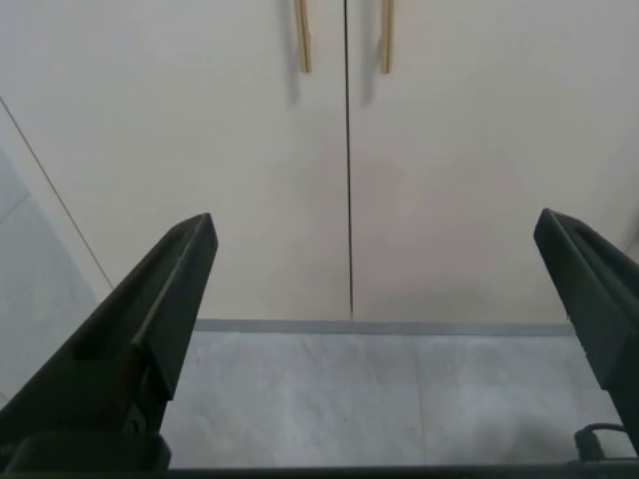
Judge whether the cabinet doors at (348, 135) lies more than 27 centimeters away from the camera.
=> yes
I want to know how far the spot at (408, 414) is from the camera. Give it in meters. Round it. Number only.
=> 0.71
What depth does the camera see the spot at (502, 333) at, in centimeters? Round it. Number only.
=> 81
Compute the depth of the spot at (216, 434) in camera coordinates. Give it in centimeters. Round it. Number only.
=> 72
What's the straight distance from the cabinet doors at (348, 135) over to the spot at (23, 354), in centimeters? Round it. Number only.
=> 51
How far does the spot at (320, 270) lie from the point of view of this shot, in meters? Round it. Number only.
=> 0.65
